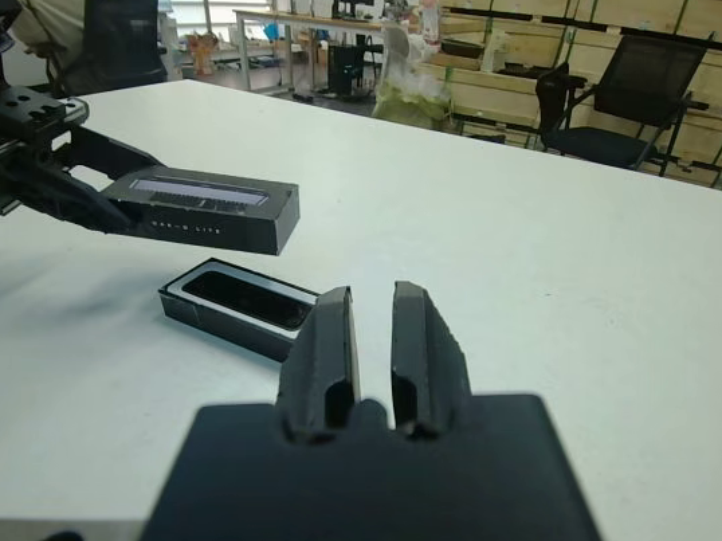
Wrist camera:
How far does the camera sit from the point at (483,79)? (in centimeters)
approximately 262 cm
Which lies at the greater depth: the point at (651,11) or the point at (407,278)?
the point at (651,11)
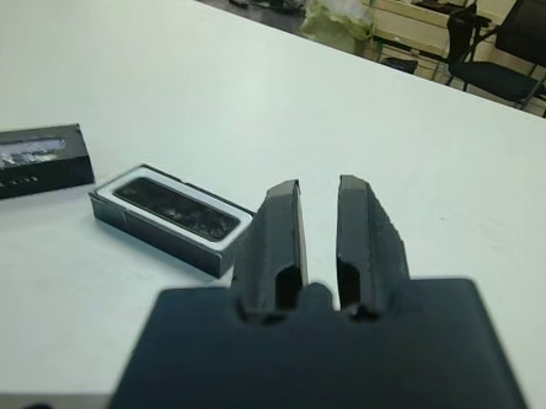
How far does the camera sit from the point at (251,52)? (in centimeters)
approximately 65 cm
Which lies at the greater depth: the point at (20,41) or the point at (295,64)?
the point at (295,64)
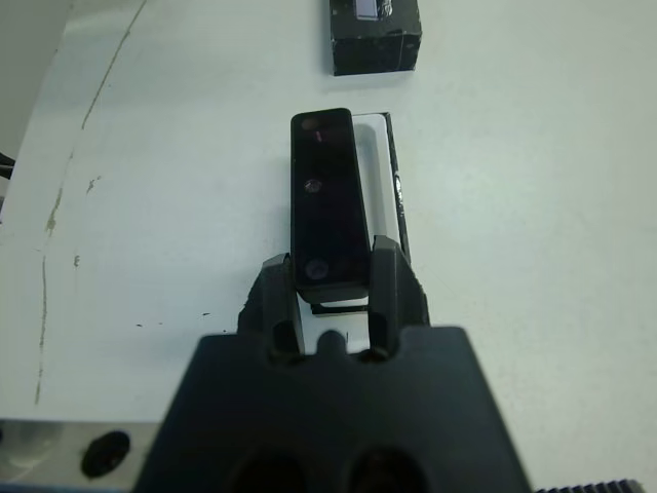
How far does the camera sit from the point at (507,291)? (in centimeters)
approximately 16 cm
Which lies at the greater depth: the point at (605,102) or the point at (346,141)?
the point at (605,102)
